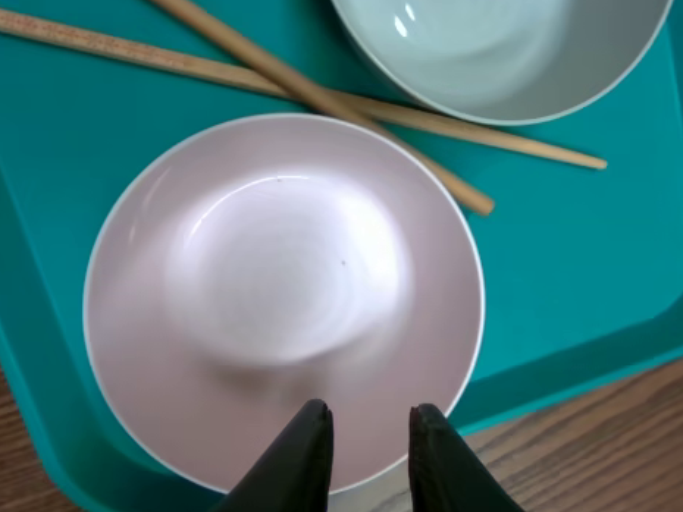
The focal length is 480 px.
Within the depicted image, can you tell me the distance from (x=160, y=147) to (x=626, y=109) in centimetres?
19.6

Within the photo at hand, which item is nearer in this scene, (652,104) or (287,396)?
(287,396)

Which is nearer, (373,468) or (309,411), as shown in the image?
(309,411)

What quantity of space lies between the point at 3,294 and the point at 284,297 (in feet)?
0.318

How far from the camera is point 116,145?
181 millimetres

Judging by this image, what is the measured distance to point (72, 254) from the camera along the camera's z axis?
0.184 m

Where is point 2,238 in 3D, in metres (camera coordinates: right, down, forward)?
(-0.120, -0.006, 0.176)

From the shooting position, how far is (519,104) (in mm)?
171

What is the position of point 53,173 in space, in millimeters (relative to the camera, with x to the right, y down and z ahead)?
(-105, -30, 180)

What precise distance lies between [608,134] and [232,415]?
193 mm

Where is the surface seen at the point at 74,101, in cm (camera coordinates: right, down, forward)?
(-9.6, -5.6, 17.8)

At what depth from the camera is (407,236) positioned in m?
0.171

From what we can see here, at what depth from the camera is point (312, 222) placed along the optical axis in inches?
7.03

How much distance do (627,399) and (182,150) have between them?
227mm

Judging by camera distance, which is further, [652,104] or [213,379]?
[652,104]

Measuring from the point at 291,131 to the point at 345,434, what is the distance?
0.341ft

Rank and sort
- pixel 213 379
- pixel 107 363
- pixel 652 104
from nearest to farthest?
1. pixel 107 363
2. pixel 213 379
3. pixel 652 104

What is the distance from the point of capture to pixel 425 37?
0.185 metres

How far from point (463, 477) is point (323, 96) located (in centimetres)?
15.1

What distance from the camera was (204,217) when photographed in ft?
0.566

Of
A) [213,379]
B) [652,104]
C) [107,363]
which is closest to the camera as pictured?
[107,363]

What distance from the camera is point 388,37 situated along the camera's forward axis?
18.0 centimetres

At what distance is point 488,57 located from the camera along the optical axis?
18.8 centimetres
